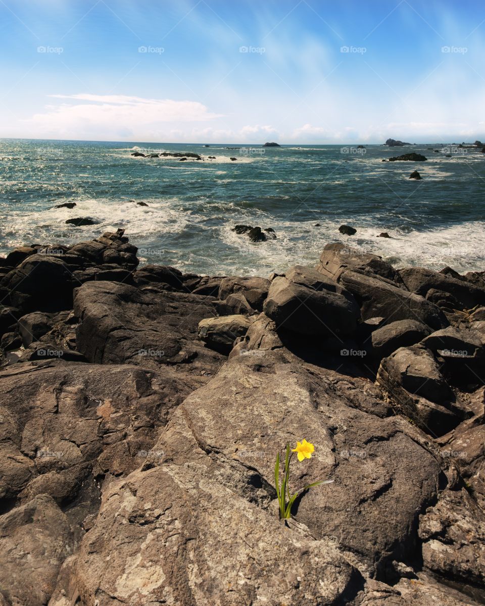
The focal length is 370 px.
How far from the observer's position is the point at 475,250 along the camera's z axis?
19.9 metres

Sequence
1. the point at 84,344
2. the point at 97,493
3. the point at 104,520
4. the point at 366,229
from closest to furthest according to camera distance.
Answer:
the point at 104,520 < the point at 97,493 < the point at 84,344 < the point at 366,229

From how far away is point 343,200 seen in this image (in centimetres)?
3447

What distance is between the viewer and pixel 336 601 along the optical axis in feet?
8.66

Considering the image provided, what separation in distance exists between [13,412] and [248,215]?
25450mm

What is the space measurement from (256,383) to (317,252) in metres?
15.6

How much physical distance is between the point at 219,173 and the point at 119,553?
5836 cm

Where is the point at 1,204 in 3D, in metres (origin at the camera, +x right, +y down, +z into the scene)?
(-20.49, -8.39, 31.12)

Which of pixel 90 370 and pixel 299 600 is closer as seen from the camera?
pixel 299 600

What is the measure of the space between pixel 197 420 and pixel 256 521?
1599mm

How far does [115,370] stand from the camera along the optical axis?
19.4 ft

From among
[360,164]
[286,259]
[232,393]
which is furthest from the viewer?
[360,164]

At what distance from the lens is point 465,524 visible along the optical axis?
12.0ft

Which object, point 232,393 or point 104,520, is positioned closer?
point 104,520

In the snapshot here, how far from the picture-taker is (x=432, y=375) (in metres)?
6.27

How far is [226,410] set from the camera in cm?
469

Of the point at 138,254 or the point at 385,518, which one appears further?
the point at 138,254

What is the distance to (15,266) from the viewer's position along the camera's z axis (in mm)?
14320

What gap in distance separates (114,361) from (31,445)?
3100 millimetres

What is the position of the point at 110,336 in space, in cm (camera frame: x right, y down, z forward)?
(-289, 73, 805)

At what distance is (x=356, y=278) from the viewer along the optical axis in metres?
10.0

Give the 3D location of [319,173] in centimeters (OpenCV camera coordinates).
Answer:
(1188, -2011, 5688)

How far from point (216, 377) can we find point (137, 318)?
4.15 meters
